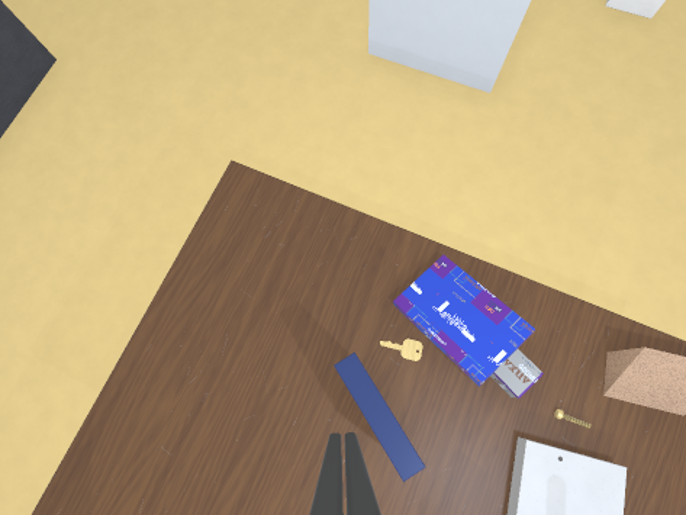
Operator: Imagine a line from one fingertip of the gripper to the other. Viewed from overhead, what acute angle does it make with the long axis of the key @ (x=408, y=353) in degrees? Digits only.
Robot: 16
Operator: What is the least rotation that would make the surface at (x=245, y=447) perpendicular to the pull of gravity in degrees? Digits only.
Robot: 0
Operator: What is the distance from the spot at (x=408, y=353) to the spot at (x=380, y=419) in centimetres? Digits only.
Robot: 18.5
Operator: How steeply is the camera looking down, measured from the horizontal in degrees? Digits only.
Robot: 74
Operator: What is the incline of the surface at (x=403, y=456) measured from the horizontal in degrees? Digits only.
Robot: 0
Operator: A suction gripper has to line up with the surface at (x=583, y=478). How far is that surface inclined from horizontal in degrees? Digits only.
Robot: 0
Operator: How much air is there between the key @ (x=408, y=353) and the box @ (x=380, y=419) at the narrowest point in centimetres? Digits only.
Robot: 3.9
